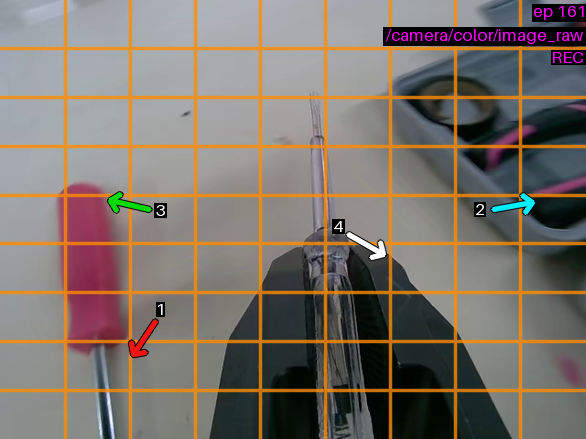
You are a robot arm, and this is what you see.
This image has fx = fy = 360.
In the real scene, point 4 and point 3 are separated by 16.3 centimetres, point to point.
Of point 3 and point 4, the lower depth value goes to point 4.
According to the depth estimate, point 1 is 14.5 centimetres from the camera.
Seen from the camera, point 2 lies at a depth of 14.2 centimetres.
